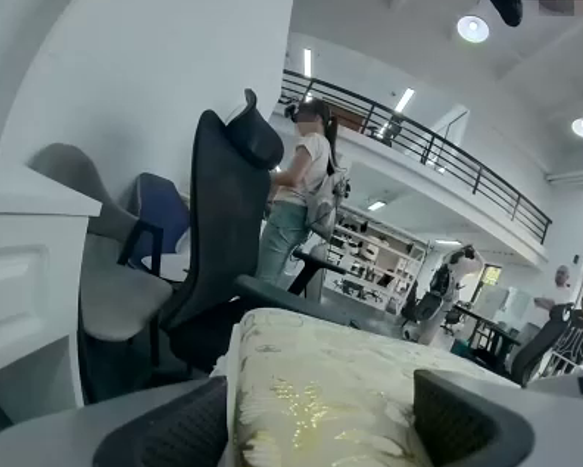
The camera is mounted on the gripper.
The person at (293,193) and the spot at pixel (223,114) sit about 80.3 cm from each other.
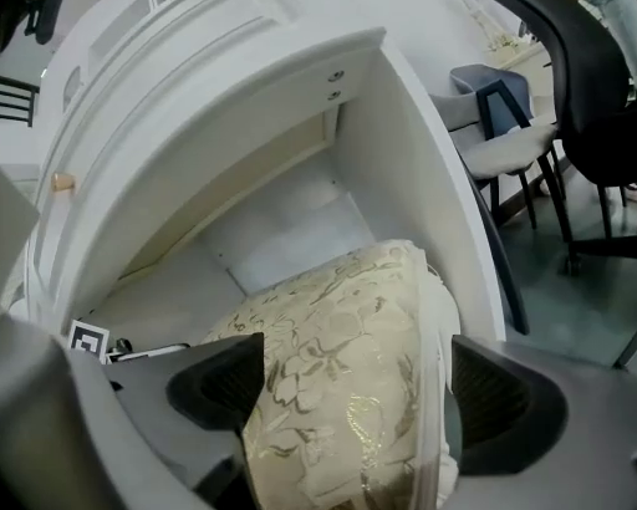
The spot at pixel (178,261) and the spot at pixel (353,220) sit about 65.1 cm from each other.
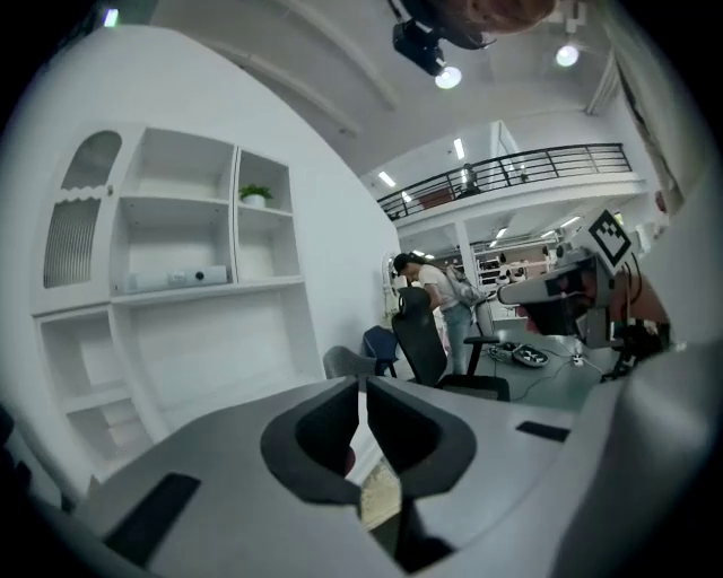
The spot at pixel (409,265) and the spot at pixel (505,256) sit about 379.8 cm from each other.
